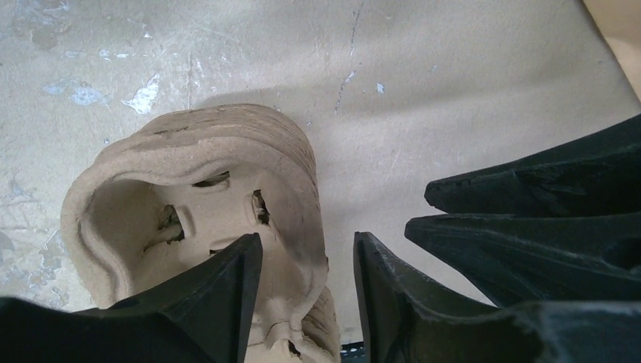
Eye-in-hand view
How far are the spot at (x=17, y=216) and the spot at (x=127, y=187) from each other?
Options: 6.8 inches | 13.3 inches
6.8 inches
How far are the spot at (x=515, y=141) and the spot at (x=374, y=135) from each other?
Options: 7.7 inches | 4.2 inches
4.2 inches
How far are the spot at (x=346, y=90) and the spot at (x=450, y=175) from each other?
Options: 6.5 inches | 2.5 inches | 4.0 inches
4.0 inches
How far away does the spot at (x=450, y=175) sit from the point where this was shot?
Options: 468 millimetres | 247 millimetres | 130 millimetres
247 millimetres
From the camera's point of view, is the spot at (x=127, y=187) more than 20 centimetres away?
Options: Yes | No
No
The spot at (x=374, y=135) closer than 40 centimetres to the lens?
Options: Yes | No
Yes
